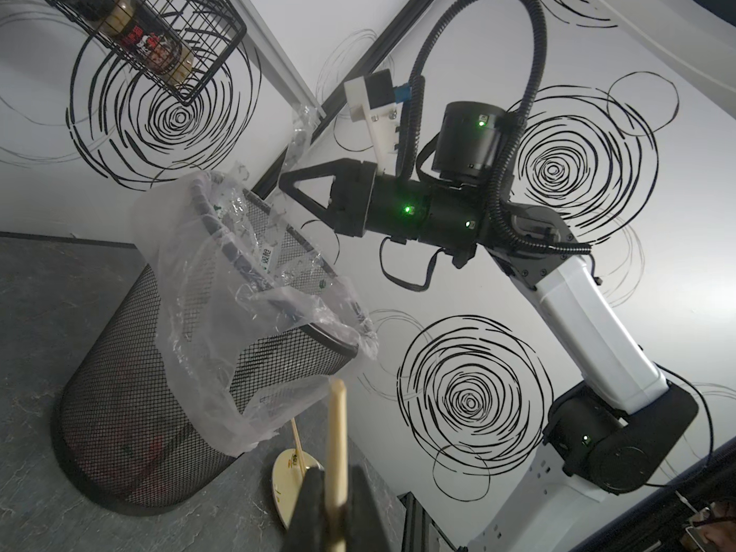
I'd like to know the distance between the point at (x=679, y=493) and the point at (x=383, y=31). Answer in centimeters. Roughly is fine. 105
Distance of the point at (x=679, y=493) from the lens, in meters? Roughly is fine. 0.72
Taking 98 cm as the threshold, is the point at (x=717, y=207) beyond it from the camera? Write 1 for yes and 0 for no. 0
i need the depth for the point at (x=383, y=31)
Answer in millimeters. 800
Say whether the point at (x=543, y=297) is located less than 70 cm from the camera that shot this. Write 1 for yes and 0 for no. 1
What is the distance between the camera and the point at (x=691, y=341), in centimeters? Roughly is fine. 73
